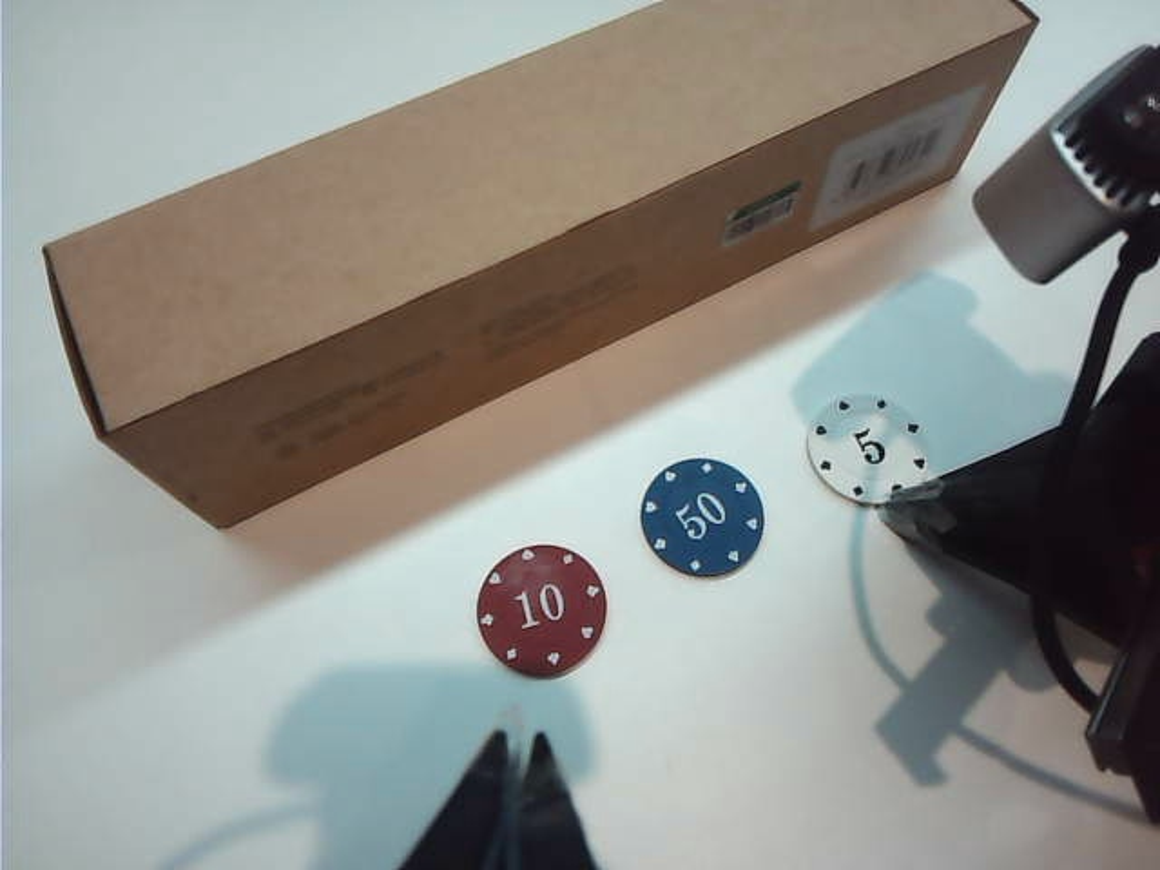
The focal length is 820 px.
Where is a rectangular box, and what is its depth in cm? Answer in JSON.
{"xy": [544, 236], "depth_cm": 22.1}
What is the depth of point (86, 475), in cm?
26.4
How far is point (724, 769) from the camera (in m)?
0.23
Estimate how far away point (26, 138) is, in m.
0.32
